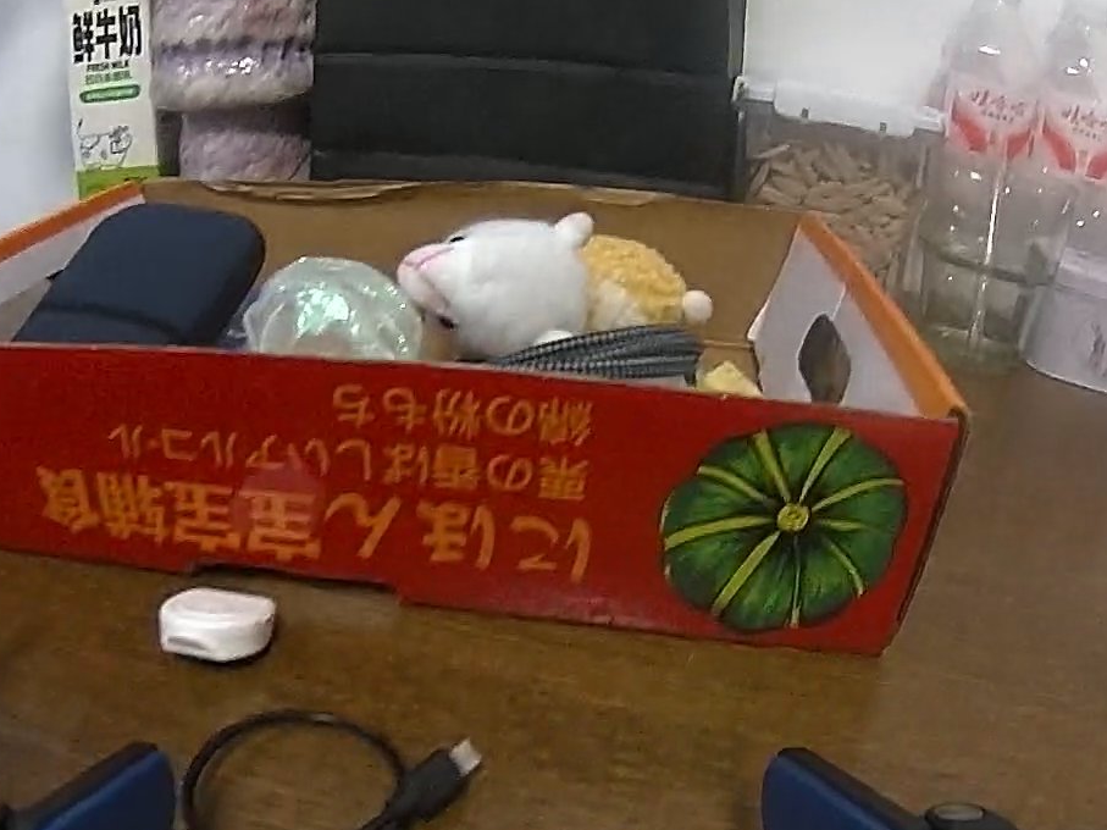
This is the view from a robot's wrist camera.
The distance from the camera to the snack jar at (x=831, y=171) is 17.1 inches.
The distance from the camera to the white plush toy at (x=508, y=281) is 10.9 inches.
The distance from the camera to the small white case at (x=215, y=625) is 8.3 inches.
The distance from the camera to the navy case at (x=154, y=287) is 11.4 inches.
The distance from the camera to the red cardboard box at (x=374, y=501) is 8.7 inches.
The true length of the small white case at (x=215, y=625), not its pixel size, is 1.2 inches.
